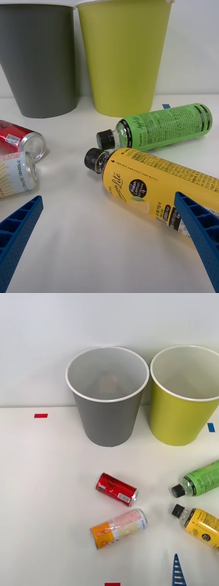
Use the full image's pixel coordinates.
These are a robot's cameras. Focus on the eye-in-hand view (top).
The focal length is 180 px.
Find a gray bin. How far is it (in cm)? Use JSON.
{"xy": [38, 59], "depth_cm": 37.8}
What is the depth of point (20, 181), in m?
0.219
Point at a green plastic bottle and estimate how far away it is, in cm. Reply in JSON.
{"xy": [167, 126], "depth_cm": 28.9}
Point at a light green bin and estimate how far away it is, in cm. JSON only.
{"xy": [124, 55], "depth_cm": 35.6}
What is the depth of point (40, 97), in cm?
42.6
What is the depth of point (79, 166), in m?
0.289
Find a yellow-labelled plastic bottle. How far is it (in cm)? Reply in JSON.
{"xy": [154, 189], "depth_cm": 17.3}
